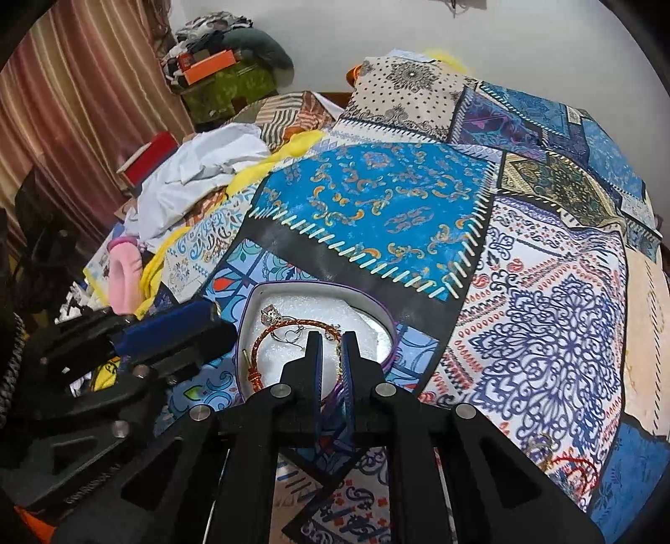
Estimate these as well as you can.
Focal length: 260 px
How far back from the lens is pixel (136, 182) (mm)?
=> Close to 793 mm.
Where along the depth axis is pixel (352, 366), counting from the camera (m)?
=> About 0.094 m.
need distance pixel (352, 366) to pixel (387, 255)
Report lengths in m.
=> Roughly 0.131 m.
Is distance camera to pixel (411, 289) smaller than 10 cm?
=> No.
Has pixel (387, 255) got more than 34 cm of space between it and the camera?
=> No.
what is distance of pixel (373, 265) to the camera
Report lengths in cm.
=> Depth: 20.5 cm.
